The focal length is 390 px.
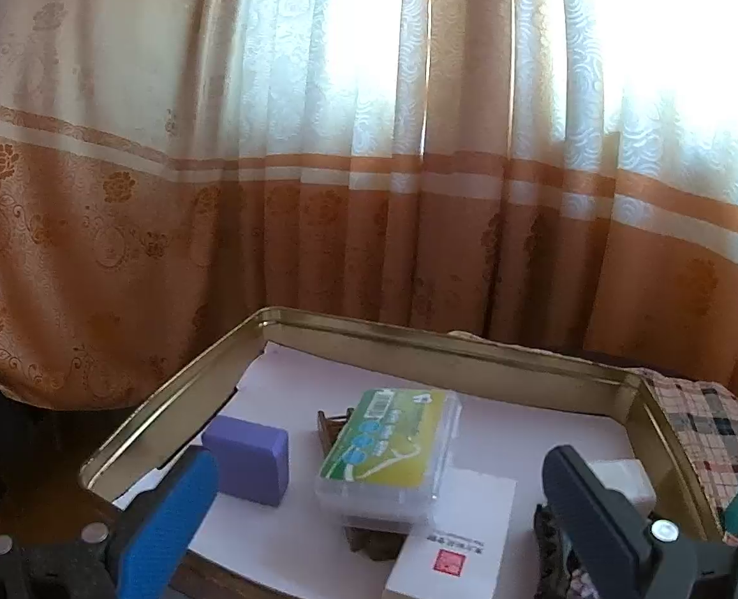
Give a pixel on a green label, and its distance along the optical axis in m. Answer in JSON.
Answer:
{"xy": [391, 453], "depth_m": 0.149}

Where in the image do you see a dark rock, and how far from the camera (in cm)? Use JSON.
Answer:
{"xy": [557, 577], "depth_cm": 10.7}

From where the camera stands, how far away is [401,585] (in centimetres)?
11.1

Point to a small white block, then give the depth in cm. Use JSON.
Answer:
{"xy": [624, 475], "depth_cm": 16.4}

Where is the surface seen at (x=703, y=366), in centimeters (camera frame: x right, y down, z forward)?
(40.4, 6.9, 33.8)

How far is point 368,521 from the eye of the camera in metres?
0.14

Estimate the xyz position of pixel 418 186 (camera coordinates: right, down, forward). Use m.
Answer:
(0.080, -0.186, 0.618)

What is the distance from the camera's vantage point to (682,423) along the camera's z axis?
235 millimetres

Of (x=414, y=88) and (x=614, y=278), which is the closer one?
(x=614, y=278)

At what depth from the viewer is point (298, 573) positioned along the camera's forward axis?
135 millimetres

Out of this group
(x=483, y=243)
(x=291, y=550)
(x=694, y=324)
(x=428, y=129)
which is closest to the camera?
(x=291, y=550)

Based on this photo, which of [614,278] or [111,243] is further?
[111,243]

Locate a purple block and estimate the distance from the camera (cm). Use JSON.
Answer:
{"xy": [249, 459], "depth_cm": 16.0}

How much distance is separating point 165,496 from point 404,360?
213 millimetres

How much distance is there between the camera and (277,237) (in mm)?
943

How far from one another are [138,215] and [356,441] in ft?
3.03

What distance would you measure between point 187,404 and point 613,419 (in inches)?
11.45

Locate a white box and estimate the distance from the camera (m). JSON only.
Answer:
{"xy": [451, 558], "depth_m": 0.122}

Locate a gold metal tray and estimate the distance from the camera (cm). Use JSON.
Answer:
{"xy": [455, 351], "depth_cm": 26.4}

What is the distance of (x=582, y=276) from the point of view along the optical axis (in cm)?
45.8

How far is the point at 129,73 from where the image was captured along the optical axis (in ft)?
2.27

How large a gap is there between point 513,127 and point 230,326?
3.166ft

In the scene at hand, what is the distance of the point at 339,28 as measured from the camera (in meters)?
0.66
